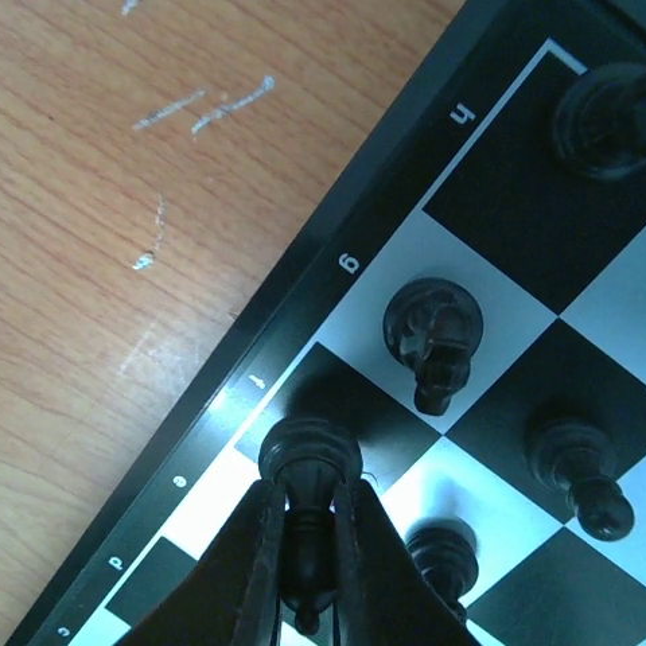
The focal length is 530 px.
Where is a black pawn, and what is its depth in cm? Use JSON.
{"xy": [568, 451], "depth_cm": 9.3}
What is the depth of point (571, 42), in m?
0.082
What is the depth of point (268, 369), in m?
0.107
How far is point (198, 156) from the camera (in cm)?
11.4
